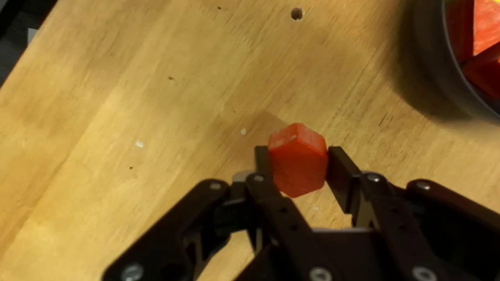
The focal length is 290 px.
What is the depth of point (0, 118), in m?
0.21
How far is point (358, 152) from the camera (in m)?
0.24
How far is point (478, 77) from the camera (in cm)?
20.2
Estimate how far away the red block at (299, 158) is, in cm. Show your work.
True size ~ 4.4 cm
Opposite edges: (293, 123), (305, 194)
Size in pixels = sqrt((305 - 293)**2 + (194 - 123)**2) = 72 px
Depth = focal length * true size / size in pixels = 290 * 4.4 / 72 = 17.7 cm
